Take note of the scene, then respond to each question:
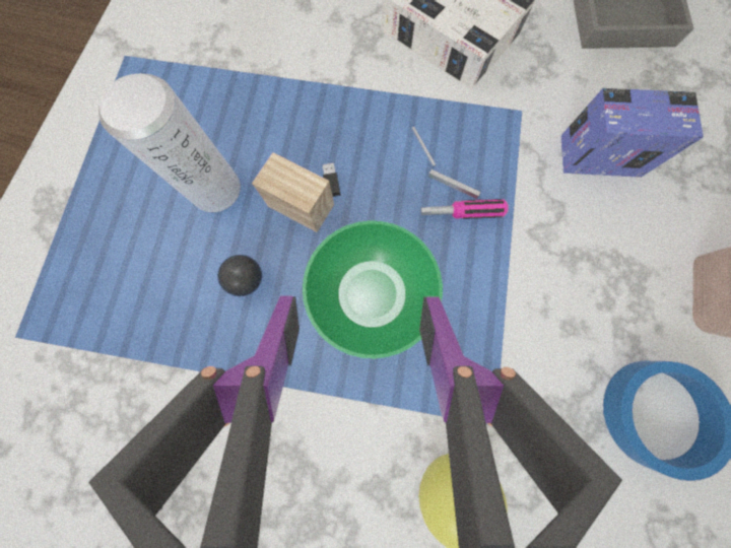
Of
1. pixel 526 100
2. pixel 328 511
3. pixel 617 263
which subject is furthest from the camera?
pixel 526 100

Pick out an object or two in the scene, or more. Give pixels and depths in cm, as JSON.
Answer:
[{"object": "screwdriver", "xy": [470, 209], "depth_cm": 34.0}, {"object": "plug", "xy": [332, 178], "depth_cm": 35.9}, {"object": "ball", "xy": [240, 275], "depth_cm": 30.7}, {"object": "block", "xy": [294, 192], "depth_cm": 31.0}, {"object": "can", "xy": [169, 140], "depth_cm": 24.8}, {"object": "bowl", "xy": [370, 288], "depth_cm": 33.8}]

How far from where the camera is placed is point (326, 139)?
379mm

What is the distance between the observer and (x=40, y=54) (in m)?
1.238

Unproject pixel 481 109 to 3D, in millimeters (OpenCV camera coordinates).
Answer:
(130, -184, 385)

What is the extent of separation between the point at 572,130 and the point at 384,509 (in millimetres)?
407

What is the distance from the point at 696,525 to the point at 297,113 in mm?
541

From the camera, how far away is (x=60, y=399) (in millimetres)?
323

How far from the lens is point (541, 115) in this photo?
383 mm

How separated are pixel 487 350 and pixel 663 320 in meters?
0.173

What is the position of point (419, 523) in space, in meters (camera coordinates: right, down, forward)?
(0.047, 0.215, 0.297)

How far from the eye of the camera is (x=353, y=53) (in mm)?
404

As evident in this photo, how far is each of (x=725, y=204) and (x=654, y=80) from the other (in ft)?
0.518

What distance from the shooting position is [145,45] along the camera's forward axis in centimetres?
41.1

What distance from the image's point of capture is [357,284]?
1.111 feet

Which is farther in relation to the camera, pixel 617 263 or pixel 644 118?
pixel 617 263

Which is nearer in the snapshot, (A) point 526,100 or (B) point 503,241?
(B) point 503,241

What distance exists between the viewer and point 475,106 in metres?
0.386
